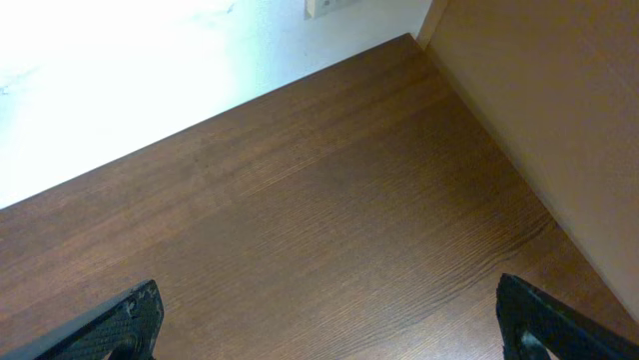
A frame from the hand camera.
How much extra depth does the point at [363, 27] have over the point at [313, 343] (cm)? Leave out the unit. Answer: 10.4
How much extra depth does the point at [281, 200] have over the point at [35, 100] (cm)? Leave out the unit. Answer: 15.6
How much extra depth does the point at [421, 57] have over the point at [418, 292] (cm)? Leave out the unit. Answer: 14.2
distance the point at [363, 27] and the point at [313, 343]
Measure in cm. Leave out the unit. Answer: 48.3
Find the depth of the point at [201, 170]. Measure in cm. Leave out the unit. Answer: 49.5
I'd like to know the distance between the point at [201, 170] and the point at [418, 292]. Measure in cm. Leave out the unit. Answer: 36.7
